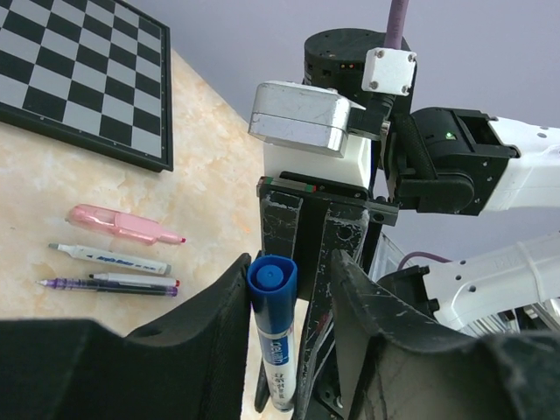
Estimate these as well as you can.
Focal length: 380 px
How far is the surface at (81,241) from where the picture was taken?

around 360 mm

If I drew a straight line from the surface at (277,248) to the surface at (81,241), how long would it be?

around 238 mm

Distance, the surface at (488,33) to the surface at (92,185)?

around 574 mm

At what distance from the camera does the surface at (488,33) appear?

around 542 mm

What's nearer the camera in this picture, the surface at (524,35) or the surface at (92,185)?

the surface at (92,185)

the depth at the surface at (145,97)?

around 500 mm

